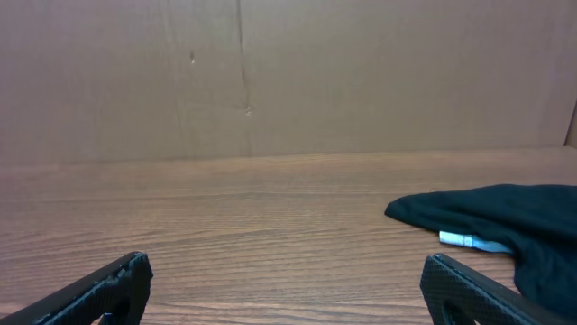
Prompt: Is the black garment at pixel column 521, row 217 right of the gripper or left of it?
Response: right

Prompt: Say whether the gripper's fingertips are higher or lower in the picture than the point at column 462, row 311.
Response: higher

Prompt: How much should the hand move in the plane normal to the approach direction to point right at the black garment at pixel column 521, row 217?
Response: right by 0.282 m, then down by 0.134 m

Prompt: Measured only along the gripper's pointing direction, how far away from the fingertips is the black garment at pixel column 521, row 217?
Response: 0.219 m

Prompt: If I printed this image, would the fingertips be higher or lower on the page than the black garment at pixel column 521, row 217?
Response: lower

